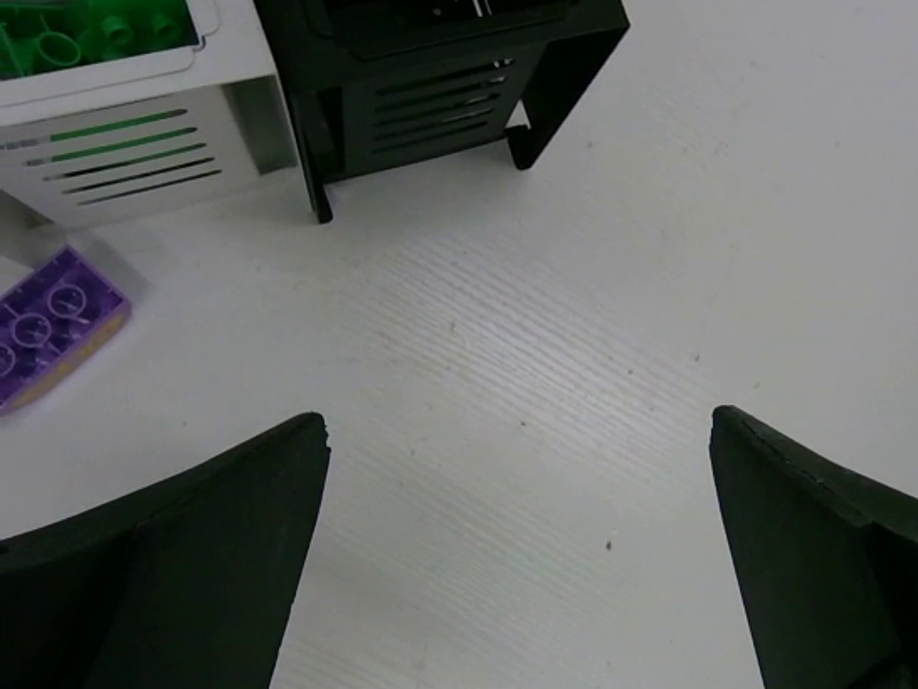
Prompt: Does a leftward nudge carry the purple lego near (61, 313) toward the centre or away from the centre of the image?
A: toward the centre
B: away from the centre
Response: B

Prompt: Starting from the middle of the photo, should the arm slide left or right to touch the purple lego near (61, 313)?
A: left
B: right
Response: A

